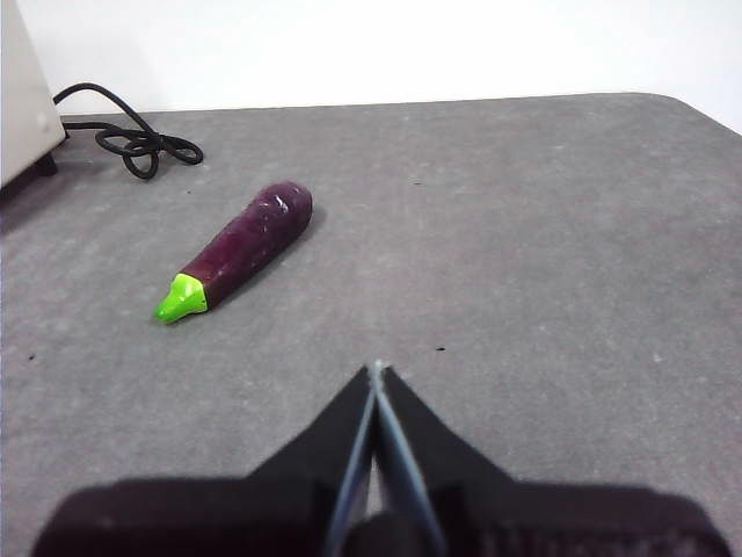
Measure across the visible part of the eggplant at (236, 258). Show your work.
Physical span: about 3.7 cm
Edge pixels: (214, 236), (253, 275)
Apparent span = sqrt((253 - 214)^2 + (275 - 236)^2) = 55 px
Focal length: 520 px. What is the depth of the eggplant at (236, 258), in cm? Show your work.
Distance from the camera = focal length * physical span / apparent span = 520 * 3.7 / 55 = 35.0 cm
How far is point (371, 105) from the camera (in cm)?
74.5
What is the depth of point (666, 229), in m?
0.421
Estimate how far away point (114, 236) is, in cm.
44.0
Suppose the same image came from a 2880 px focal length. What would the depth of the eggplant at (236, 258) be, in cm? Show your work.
Distance from the camera = focal length * physical span / apparent span = 2880 * 3.7 / 55 = 193.7 cm
